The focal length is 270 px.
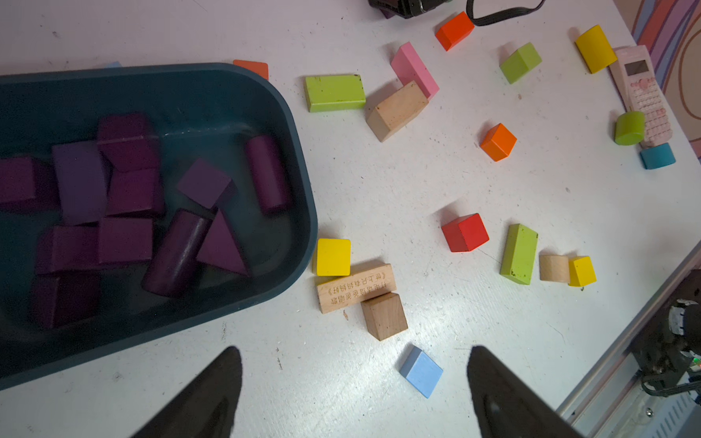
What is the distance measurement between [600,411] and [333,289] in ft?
1.163

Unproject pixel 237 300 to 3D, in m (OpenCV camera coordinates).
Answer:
(-0.073, 0.050, 0.175)

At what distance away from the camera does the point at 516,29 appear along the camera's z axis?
1.231ft

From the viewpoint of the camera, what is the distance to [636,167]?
1.299ft

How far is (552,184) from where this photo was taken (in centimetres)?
34.7

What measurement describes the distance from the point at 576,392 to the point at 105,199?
1.653 feet

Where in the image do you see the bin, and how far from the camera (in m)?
(298, 165), 0.197 m

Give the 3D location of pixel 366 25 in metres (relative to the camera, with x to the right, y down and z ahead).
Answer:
(0.019, -0.215, 0.310)

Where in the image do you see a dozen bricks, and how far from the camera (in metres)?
(130, 193), 0.203 metres

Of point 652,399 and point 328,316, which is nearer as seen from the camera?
point 328,316

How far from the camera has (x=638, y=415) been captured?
32.4 cm

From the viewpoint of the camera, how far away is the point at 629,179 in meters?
0.387

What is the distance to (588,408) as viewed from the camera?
30.9 centimetres

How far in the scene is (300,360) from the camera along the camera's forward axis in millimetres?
238

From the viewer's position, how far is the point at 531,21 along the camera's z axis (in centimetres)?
38.7

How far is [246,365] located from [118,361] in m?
0.092

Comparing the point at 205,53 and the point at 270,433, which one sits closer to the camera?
the point at 270,433

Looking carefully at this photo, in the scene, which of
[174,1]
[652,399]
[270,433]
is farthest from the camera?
[652,399]

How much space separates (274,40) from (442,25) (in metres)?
0.207
